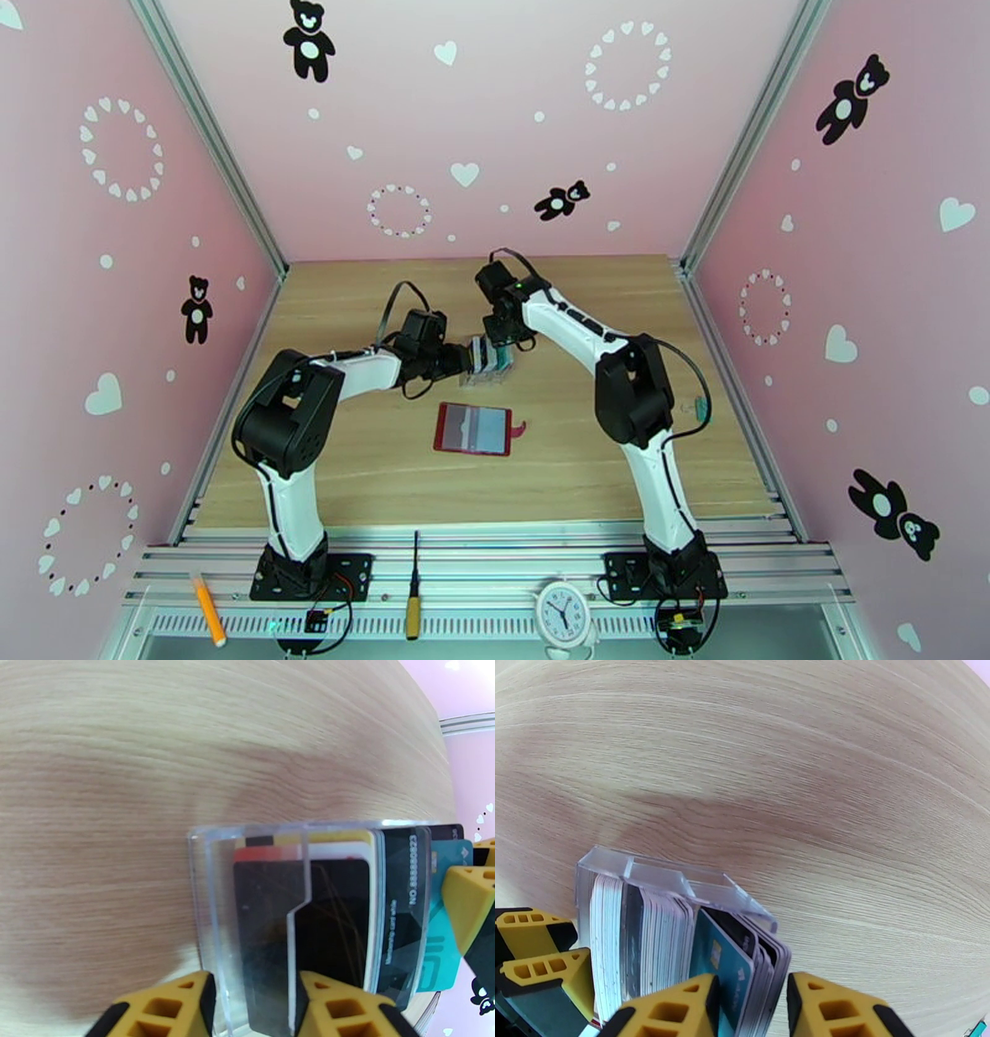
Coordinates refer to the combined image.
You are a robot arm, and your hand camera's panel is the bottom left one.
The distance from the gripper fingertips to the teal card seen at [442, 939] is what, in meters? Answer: 0.099 meters
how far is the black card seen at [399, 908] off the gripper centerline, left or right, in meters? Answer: 0.057 meters to the right
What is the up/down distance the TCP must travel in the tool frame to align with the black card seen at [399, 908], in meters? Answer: 0.025 meters up
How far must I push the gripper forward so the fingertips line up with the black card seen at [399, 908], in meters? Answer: 0.010 meters
